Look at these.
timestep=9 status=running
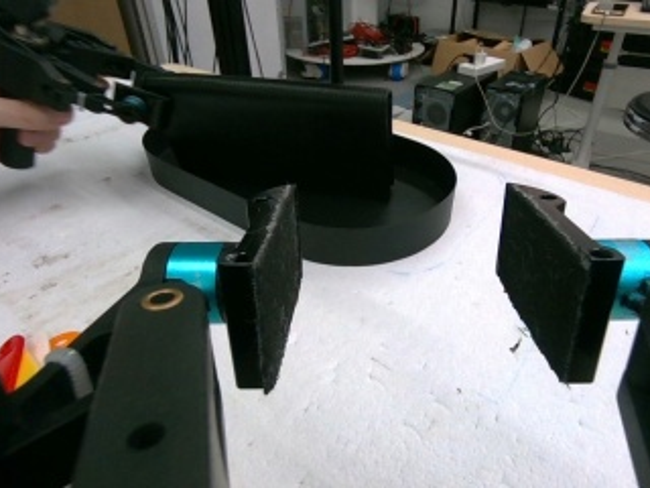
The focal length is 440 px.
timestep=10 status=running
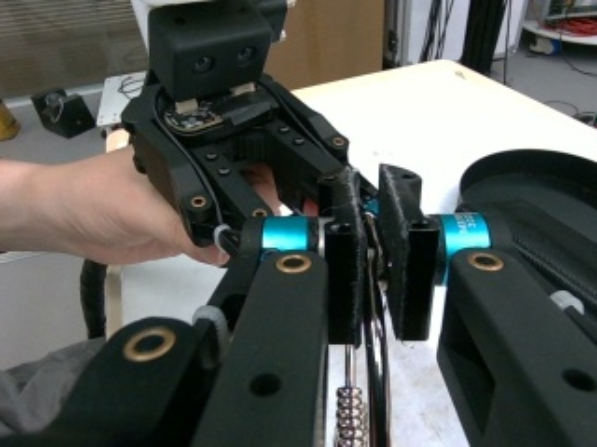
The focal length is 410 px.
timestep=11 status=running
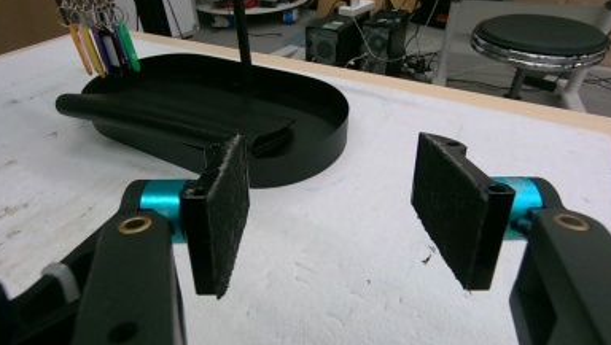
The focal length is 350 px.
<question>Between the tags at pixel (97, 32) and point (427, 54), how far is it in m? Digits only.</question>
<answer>1.982</answer>
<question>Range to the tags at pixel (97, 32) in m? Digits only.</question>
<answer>0.311</answer>
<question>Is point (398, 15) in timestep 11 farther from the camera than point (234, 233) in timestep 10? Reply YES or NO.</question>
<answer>YES</answer>
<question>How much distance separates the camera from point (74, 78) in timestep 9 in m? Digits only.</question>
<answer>0.309</answer>
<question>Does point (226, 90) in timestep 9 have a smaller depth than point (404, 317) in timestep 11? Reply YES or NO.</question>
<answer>NO</answer>
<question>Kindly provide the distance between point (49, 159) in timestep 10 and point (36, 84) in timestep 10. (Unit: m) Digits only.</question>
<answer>0.710</answer>
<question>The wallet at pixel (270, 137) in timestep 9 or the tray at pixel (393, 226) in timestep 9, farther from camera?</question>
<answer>wallet</answer>
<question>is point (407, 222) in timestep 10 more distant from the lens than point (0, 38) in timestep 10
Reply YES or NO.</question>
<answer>NO</answer>
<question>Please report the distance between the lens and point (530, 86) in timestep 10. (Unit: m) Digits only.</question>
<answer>2.045</answer>
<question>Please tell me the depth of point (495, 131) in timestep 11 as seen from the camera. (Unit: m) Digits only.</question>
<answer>0.329</answer>
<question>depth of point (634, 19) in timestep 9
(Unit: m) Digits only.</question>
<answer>1.031</answer>
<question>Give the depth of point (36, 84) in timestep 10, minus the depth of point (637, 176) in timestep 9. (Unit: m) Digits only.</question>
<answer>0.651</answer>
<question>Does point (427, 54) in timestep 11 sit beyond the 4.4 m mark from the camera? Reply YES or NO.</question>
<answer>NO</answer>
